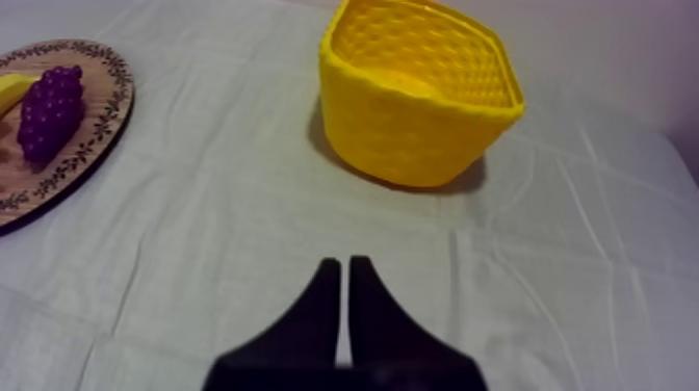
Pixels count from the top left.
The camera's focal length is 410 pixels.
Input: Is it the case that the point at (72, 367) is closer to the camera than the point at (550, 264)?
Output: Yes
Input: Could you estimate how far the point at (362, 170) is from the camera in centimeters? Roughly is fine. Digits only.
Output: 36
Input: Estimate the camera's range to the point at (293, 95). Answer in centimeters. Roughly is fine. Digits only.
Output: 42
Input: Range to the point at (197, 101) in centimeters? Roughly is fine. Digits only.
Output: 38
